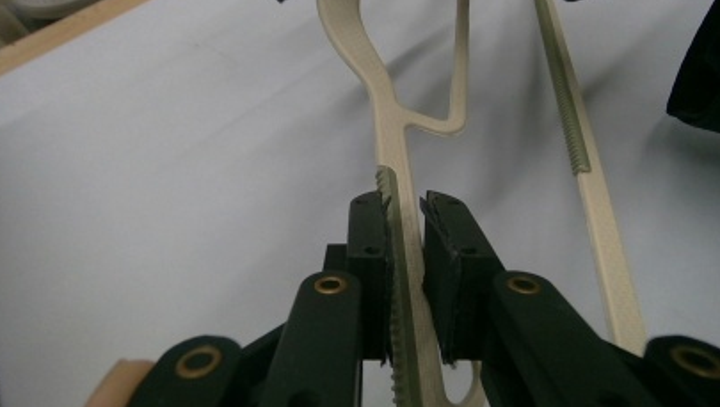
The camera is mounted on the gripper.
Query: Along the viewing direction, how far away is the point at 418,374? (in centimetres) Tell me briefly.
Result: Approximately 7.7 cm.
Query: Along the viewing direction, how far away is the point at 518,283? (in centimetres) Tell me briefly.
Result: Approximately 7.3 cm.
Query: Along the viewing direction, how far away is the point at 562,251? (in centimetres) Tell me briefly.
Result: Approximately 16.9 cm.
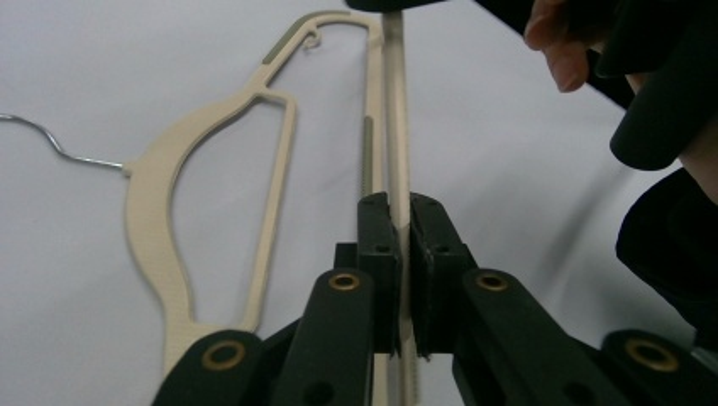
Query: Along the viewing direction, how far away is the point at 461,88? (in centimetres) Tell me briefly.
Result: Approximately 31.5 cm.
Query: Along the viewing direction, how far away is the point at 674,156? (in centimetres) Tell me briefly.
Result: Approximately 14.1 cm.
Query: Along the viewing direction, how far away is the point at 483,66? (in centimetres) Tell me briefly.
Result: Approximately 34.8 cm.
